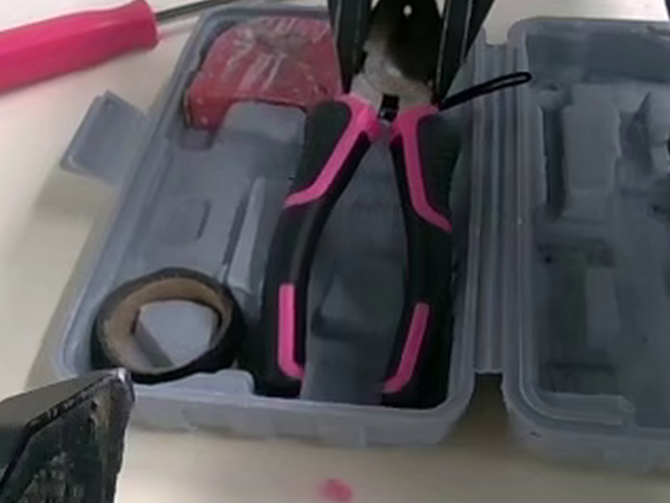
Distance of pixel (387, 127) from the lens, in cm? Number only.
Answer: 28
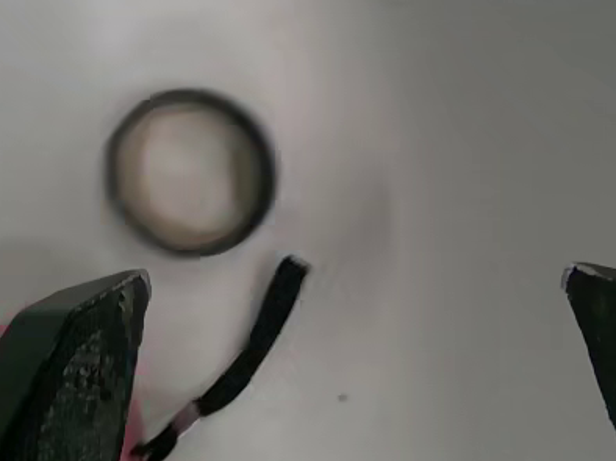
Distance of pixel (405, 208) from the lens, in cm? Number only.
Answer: 15
